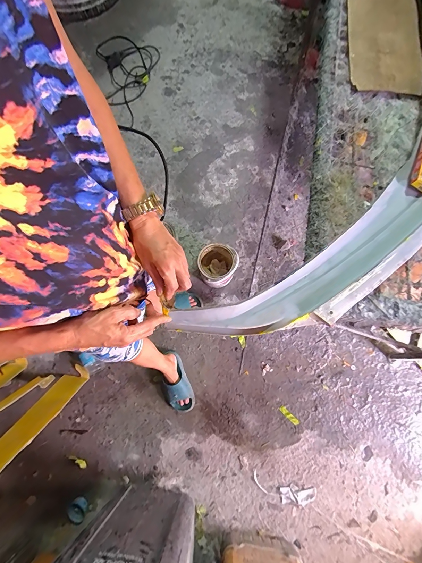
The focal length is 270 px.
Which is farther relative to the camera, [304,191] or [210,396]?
[304,191]

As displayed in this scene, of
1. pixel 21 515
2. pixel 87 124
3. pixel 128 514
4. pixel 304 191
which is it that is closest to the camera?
pixel 87 124

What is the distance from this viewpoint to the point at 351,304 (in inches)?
19.59

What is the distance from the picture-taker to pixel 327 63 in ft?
2.33

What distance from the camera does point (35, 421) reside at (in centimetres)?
104.3

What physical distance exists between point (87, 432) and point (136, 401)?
0.25 metres

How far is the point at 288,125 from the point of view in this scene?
1.07m

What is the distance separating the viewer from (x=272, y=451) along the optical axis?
3.850 ft

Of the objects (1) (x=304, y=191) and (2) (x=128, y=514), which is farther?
(1) (x=304, y=191)

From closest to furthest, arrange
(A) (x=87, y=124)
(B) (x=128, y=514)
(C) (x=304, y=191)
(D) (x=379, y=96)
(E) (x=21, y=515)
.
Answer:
(A) (x=87, y=124) → (D) (x=379, y=96) → (B) (x=128, y=514) → (E) (x=21, y=515) → (C) (x=304, y=191)

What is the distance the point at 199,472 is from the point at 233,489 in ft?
0.51

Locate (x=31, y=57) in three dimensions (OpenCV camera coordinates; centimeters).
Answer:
(-14.9, -18.6, 22.6)

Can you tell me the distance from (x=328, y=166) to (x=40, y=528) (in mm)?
1694

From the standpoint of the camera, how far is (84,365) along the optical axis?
48.41 inches

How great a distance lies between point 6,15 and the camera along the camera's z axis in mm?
196

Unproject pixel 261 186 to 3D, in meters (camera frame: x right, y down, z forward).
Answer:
(0.275, -0.514, 1.468)

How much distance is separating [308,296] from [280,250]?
900 mm

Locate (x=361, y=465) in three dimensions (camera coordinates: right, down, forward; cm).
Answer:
(64.1, 78.2, 115.7)

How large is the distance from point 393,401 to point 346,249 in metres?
1.06

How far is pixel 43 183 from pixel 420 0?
110.4 cm

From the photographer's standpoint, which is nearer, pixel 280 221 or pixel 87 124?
pixel 87 124

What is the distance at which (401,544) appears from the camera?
1.09 m

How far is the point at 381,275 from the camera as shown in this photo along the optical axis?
1.666 ft
